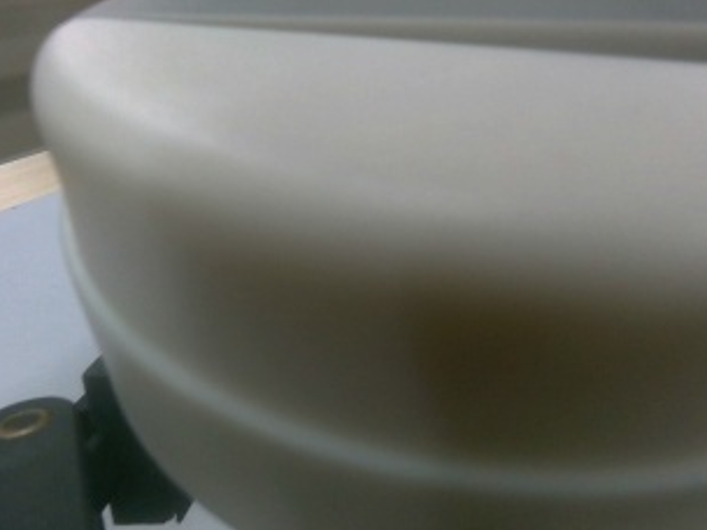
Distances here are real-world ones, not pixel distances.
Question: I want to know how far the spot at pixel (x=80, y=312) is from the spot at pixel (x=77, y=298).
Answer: 0.9 cm.

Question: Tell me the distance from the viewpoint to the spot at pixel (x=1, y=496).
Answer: 5.1 cm.

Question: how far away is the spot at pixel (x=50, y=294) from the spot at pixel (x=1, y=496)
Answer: 16.7 cm.

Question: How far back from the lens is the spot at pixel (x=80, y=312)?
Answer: 18.8 cm.

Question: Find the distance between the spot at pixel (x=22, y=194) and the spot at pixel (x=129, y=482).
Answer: 28.7 cm.

